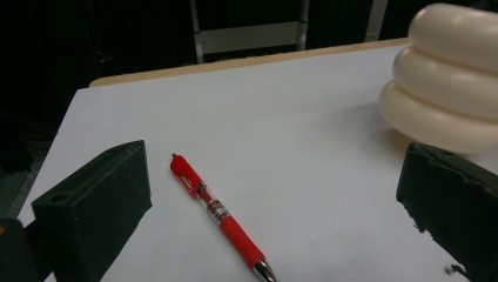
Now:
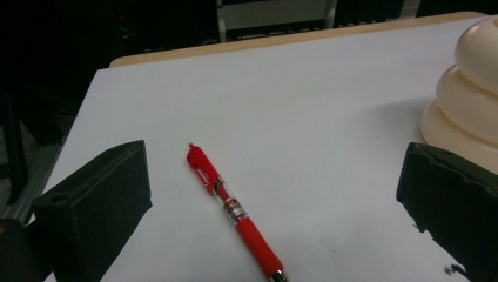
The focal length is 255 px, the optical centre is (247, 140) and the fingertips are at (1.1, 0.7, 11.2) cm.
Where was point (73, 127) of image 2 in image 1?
[53, 143]
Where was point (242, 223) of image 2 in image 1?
[225, 221]
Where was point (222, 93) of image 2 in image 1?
[202, 108]
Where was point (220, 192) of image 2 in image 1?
[203, 195]
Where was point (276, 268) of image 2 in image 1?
[258, 258]
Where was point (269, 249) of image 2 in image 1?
[250, 242]
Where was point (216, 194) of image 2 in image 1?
[200, 197]
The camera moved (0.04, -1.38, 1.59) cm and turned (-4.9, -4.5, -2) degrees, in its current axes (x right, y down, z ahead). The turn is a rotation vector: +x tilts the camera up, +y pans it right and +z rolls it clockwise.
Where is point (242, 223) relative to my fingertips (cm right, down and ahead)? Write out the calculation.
Same point in image 1: (225, 221)
Lens distortion: small
Corrected for the turn = (225, 221) rotated by (4.9, 4.5, 2) degrees = (243, 197)
Shift in y = 197 - 223 = -26 px
Pixels from centre = 197 - 140 = 57 px
Depth = (focal length · move down - pixels from centre · move ahead) / shift = (255 · (-1.38) - 57 · 1.59) / (-26) = (-351.9 - 90.63) / (-26) = -442.53 / (-26) = 17.0 cm
Right of the camera = (x - centre x) · depth / focal length = (242 - 247) · 17.0 / 255 = -0.3 cm
Down from the camera = (y - centre y) · depth / focal length = (223 - 140) · 17.0 / 255 = 5.5 cm
Offset = (right, down, depth) - fingertips = (-0.3, 5.5, 17.0) - (1.1, 0.7, 11.2) = (-1.4, 4.8, 5.8) cm
Would the fingertips close on that exact spot? no
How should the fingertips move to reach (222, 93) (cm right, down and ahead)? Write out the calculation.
Same point in image 1: (202, 108)
Lens distortion: small
Corrected for the turn = (202, 108) rotated by (4.9, 4.5, 2) degrees = (223, 85)
Shift in y = 85 - 93 = -8 px, too small to triangulate
Depth ≈ 31.2 cm
Right of the camera = (x - centre x) · depth / focal length = (222 - 247) · 31.2 / 255 = -3.1 cm
Down from the camera = (y - centre y) · depth / focal length = (93 - 140) · 31.2 / 255 = -5.8 cm
Offset = (right, down, depth) - fingertips = (-3.1, -5.8, 31.2) - (1.1, 0.7, 11.2) = (-4.2, -6.5, 20.0) cm
Would the fingertips close on that exact spot? no
